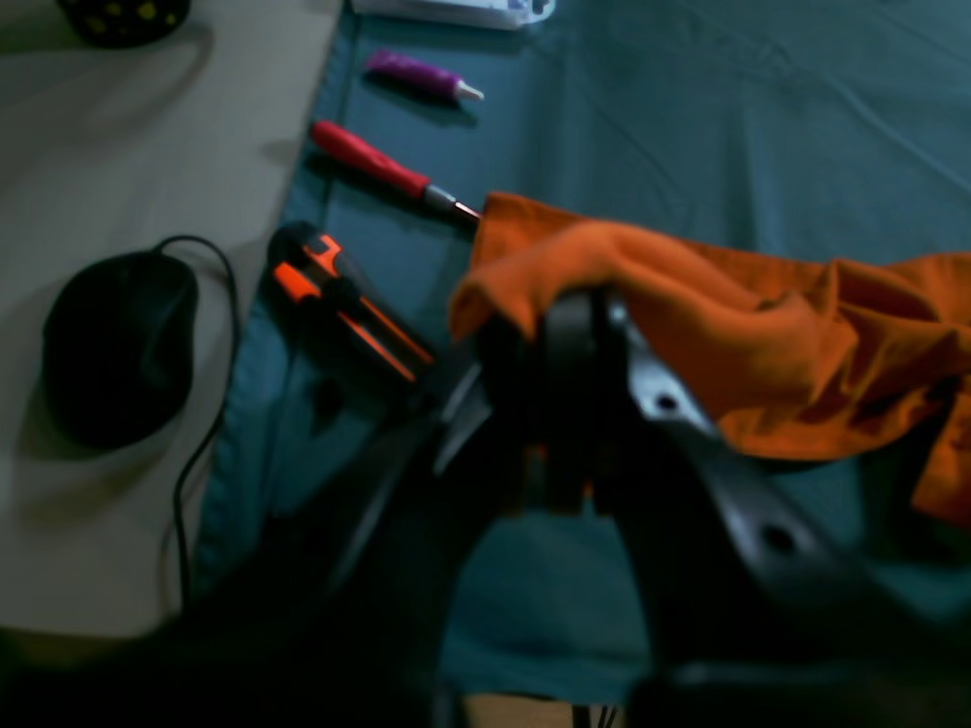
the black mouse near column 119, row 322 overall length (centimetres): 10.1
